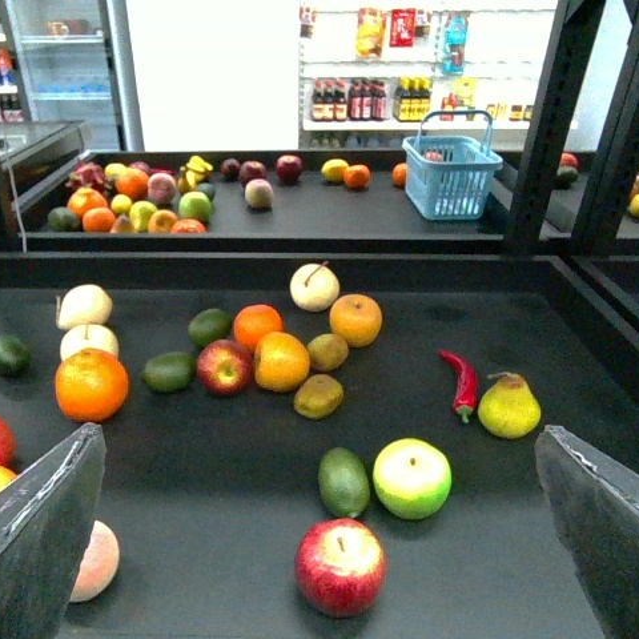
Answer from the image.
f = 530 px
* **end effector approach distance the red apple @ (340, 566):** 22.5 centimetres
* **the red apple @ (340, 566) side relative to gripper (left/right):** right
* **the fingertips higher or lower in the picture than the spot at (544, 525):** higher
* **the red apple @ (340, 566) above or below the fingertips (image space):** below
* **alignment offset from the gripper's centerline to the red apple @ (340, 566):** 5.2 centimetres right, 35.3 centimetres down
